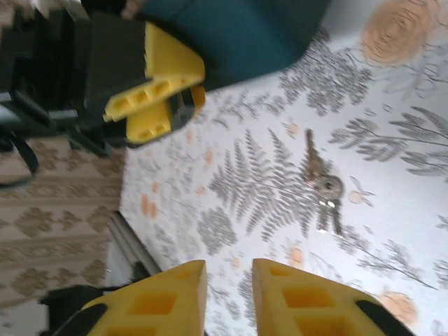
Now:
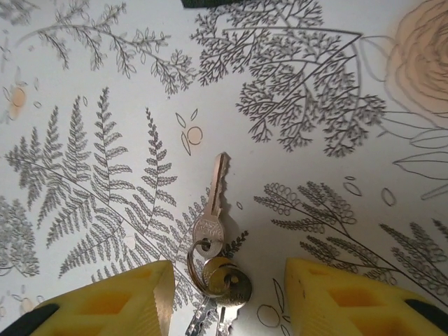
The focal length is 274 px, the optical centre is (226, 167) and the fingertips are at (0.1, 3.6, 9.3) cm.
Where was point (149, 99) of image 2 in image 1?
[269, 124]
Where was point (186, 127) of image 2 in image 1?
[289, 127]
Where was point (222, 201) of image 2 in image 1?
[314, 152]
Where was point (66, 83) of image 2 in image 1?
[229, 137]
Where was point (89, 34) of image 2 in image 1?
[235, 110]
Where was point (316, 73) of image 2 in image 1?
[335, 73]
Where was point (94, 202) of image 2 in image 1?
[256, 186]
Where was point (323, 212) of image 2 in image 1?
[361, 131]
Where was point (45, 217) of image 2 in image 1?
[234, 207]
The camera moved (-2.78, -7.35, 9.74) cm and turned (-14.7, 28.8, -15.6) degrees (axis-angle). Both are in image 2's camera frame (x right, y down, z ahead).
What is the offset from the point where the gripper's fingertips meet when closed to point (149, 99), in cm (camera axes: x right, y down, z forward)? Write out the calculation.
Match in image 1: (269, 124)
Lens distortion: small
With the camera's turn undone = (269, 124) rotated by (14.7, -28.8, 15.6) degrees = (148, 38)
Parallax in y = 38 - 99 = -61 px
Pixels from centre = 38 - 167 = -129 px
Depth = (focal length * move down - pixels from centre * move ahead) / parallax = (274 * (-7.35) - (-129) * 9.74) / (-61) = (-2013.9 - (-1256.46)) / (-61) = -757.44 / (-61) = 12.4 cm
Right of the camera = (x - centre x) * depth / focal length = (149 - 226) * 12.4 / 274 = -3.5 cm
Down from the camera = (y - centre y) * depth / focal length = (99 - 167) * 12.4 / 274 = -3.1 cm
From the fingertips = (right, down, depth) - fingertips = (-3.5, -3.1, 12.4) - (0.1, 3.6, 9.3) = (-3.6, -6.7, 3.1) cm
If I closed now, would that point be between the fingertips? no
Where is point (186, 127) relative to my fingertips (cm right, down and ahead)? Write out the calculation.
Match in image 1: (289, 127)
Lens distortion: small
With the camera's turn undone = (289, 127) rotated by (14.7, -28.8, 15.6) degrees = (168, 50)
Parallax in y = 50 - 127 = -77 px
Pixels from centre = 50 - 167 = -117 px
Depth = (focal length * move down - pixels from centre * move ahead) / parallax = (274 * (-7.35) - (-117) * 9.74) / (-77) = (-2013.9 - (-1139.58)) / (-77) = -874.32 / (-77) = 11.4 cm
Right of the camera = (x - centre x) * depth / focal length = (186 - 226) * 11.4 / 274 = -1.7 cm
Down from the camera = (y - centre y) * depth / focal length = (127 - 167) * 11.4 / 274 = -1.7 cm
From the fingertips = (right, down, depth) - fingertips = (-1.7, -1.7, 11.4) - (0.1, 3.6, 9.3) = (-1.8, -5.3, 2.1) cm
If I closed now, would that point be between the fingertips? no
